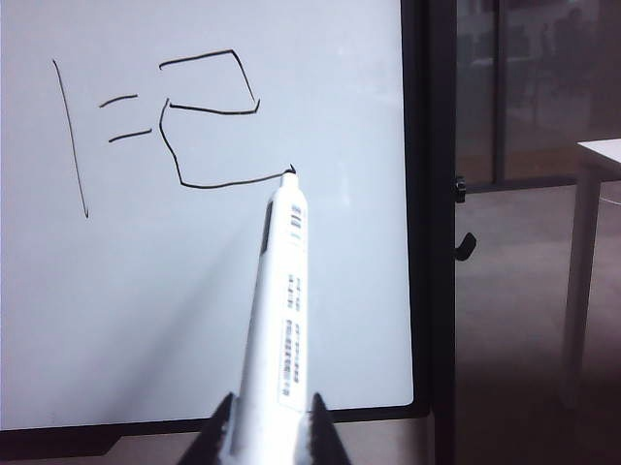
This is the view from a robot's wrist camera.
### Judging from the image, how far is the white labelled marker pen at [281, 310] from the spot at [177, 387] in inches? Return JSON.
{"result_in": 15}

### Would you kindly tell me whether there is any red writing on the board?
No, there isn't.

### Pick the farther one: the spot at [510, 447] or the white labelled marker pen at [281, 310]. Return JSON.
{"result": "spot at [510, 447]"}

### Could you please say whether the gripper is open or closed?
The gripper is closed around the white marker pen.

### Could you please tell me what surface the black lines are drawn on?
On the whiteboard.

